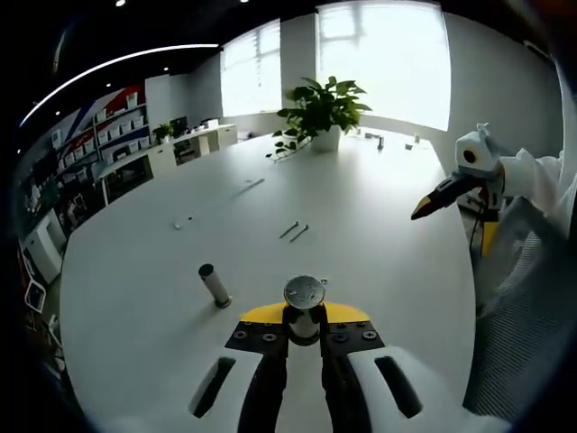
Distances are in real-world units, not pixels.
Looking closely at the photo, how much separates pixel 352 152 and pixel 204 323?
0.863m

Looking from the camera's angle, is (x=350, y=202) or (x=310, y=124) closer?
(x=350, y=202)

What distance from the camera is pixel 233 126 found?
2.862 m

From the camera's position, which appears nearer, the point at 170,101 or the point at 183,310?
the point at 183,310

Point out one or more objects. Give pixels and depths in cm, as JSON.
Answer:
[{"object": "potted plant", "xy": [320, 108], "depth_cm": 70.1}]

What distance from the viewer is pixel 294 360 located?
0.164 m

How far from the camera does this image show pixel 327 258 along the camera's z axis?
0.292 metres

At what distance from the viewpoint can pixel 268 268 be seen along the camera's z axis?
0.278 meters

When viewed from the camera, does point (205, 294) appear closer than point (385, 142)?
Yes

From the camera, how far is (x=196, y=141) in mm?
3172

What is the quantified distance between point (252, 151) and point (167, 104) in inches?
196.31

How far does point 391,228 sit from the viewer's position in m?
0.347

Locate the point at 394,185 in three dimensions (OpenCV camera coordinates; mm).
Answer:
(283, -107, 520)

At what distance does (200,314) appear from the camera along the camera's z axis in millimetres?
206

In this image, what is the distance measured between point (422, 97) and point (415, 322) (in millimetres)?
2491

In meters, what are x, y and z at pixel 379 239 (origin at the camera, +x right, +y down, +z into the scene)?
(0.142, 0.034, 0.323)

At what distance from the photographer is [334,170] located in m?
0.614

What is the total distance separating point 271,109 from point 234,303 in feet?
11.197
